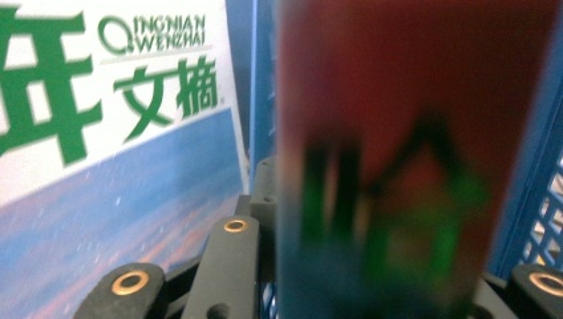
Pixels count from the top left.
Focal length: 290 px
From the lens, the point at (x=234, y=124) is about 0.202 m away.
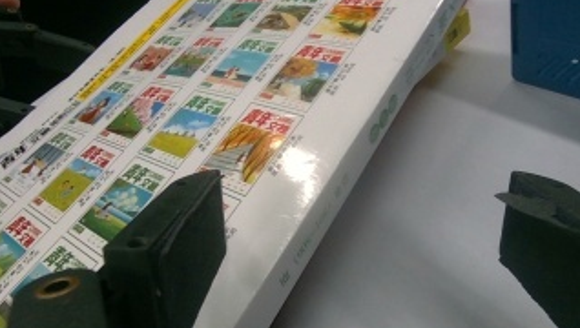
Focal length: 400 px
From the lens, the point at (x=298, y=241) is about 0.108 m away.
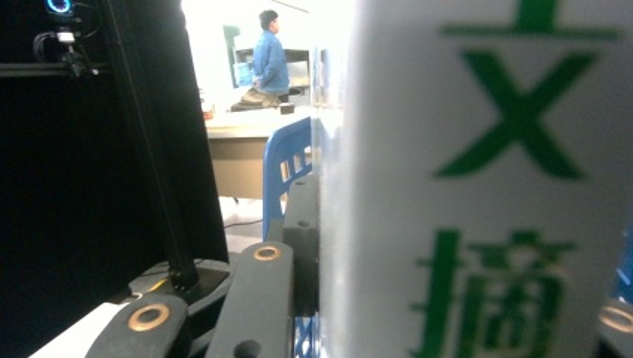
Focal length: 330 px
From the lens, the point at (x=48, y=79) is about 1.063 m away.
